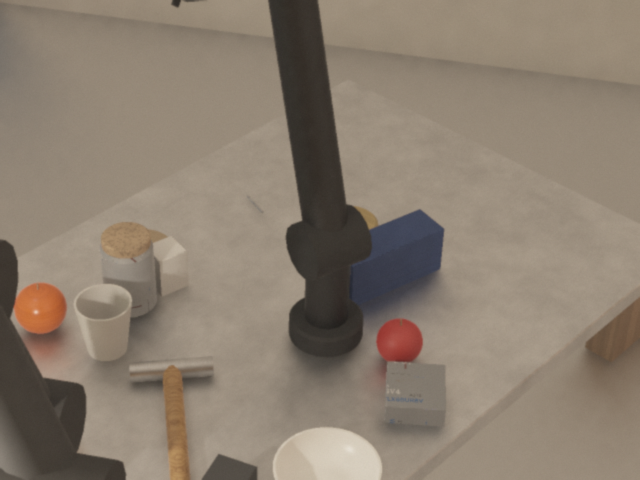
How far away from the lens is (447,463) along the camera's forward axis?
2.834 meters

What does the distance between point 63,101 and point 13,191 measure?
18.21 inches

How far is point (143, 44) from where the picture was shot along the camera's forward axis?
421.8 centimetres

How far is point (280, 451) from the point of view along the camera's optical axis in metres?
1.630

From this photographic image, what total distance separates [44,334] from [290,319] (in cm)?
34.1

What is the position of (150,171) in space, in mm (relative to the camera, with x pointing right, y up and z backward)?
(-466, 188, -3665)

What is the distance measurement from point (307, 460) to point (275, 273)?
0.380m

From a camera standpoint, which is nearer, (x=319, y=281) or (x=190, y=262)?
(x=319, y=281)

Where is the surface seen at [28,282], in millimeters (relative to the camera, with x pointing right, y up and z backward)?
(-421, -61, -1929)

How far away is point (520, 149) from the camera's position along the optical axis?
3791 millimetres

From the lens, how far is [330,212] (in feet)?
5.605

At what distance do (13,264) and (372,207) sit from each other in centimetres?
92.4

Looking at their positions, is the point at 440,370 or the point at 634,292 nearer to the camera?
the point at 440,370

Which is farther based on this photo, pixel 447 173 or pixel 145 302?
pixel 447 173

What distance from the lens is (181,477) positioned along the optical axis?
160.6 centimetres

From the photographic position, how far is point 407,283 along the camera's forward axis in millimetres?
1945

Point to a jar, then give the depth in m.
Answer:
(130,263), 1.807 m

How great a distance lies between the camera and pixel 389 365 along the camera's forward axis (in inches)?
69.39

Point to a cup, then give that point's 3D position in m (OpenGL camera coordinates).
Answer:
(104, 320), at (-0.282, -0.105, -1.744)
